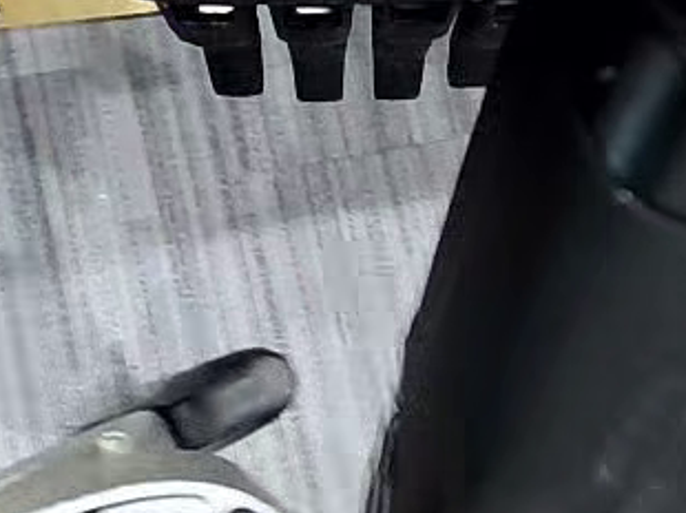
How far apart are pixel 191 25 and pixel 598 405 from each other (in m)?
0.097

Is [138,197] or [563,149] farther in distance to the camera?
[138,197]

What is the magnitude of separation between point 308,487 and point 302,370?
0.340 ft

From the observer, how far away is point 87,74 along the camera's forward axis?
0.626 meters

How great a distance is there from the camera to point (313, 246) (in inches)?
25.60

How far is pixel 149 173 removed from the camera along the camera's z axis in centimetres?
62.9

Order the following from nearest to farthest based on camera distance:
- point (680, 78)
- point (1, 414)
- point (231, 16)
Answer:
point (680, 78)
point (231, 16)
point (1, 414)

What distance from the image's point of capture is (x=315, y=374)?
25.23 inches

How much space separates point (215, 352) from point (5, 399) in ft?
0.587

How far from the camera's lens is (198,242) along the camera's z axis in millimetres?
632

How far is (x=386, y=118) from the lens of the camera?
675mm

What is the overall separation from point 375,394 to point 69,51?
43.5 cm

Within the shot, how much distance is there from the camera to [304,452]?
63.4 centimetres

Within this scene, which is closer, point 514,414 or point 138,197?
point 514,414

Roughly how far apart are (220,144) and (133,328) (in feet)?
0.614

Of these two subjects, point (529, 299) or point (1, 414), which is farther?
point (1, 414)

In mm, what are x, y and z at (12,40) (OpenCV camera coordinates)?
(-307, -200, 617)

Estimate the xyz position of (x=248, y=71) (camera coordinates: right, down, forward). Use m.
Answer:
(-0.022, -0.043, 0.154)

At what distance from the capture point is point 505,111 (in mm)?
56

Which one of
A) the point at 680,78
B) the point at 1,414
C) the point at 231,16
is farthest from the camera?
the point at 1,414

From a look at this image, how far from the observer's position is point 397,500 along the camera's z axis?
78mm

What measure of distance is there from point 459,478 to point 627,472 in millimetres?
16

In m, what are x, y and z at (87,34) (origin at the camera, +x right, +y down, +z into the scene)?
(-0.243, -0.211, 0.629)
